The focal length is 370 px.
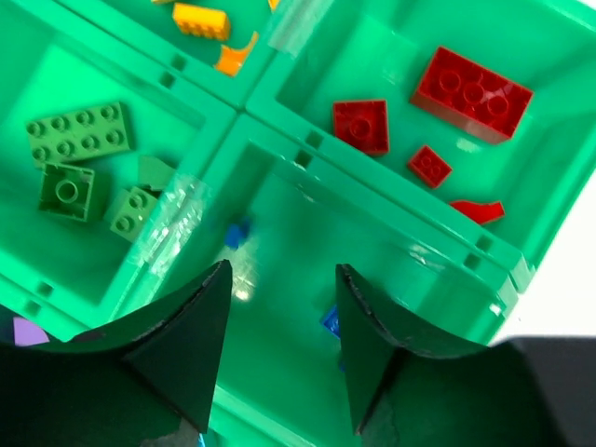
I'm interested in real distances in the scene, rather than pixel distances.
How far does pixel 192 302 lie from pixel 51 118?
0.20 meters

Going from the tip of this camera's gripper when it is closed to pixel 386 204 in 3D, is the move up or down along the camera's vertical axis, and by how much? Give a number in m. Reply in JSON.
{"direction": "up", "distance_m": 0.027}

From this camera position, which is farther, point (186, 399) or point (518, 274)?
point (518, 274)

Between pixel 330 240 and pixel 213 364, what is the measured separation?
0.12 metres

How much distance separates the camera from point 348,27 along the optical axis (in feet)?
0.73

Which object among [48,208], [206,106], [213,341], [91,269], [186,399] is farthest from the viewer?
[48,208]

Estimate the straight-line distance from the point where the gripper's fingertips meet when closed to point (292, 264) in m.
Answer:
0.09

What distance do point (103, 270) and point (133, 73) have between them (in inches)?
4.13

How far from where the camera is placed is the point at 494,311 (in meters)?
0.20

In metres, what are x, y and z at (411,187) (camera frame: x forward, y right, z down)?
(0.162, 0.051, -0.017)

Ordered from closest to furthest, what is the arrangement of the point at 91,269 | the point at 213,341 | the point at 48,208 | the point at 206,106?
the point at 213,341
the point at 206,106
the point at 91,269
the point at 48,208

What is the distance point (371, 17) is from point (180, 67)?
0.455 feet

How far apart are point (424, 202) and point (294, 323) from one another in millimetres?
123

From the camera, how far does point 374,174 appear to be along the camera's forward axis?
0.16 m

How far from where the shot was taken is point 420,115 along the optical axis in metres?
0.24

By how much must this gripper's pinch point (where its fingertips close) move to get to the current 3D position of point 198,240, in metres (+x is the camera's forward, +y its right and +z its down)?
(0.029, -0.042, -0.010)

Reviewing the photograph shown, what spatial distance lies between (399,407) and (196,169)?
129mm

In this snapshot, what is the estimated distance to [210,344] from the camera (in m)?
0.13

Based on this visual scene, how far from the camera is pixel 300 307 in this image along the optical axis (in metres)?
0.24

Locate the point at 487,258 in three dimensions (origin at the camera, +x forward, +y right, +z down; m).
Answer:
(0.162, 0.085, 0.015)

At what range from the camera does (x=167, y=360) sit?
87 mm

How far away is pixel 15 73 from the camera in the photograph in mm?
229

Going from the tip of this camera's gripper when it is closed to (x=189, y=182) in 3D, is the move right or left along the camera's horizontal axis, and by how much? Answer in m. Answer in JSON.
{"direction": "left", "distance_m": 0.042}

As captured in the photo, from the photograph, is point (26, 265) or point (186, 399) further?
point (26, 265)

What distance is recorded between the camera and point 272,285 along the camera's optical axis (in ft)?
0.79

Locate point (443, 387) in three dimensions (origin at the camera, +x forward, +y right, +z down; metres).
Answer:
(0.050, 0.020, 0.022)
